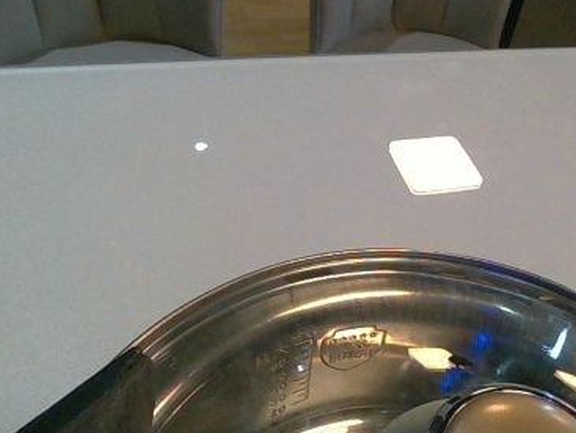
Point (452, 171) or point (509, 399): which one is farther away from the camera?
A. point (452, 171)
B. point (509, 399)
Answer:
A. point (452, 171)
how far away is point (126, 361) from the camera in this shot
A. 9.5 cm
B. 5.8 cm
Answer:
A. 9.5 cm
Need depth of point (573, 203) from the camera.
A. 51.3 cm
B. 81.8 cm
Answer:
A. 51.3 cm
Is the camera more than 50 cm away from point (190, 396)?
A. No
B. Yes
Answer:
A. No
